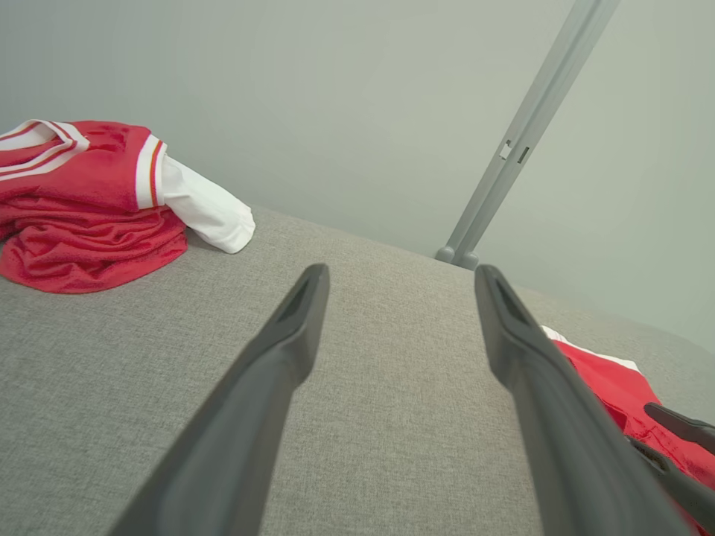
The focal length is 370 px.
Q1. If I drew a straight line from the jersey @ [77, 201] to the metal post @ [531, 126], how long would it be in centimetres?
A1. 66.0 centimeters

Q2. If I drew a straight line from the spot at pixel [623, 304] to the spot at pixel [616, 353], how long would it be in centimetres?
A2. 56.9 centimeters

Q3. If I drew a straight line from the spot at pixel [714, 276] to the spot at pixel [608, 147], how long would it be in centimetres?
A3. 49.1 centimeters

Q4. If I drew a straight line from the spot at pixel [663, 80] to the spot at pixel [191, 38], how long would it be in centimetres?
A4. 79.2 centimeters

